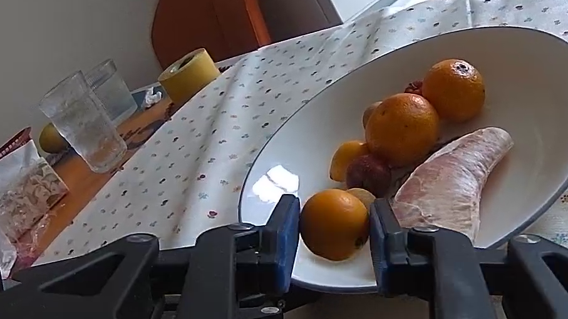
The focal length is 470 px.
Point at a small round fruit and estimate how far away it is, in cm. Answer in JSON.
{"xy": [332, 219], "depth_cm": 12.5}
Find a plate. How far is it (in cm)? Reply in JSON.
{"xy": [541, 86], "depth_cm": 24.0}
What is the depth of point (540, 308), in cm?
6.5
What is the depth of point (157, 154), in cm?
47.9
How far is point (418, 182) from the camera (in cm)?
21.6
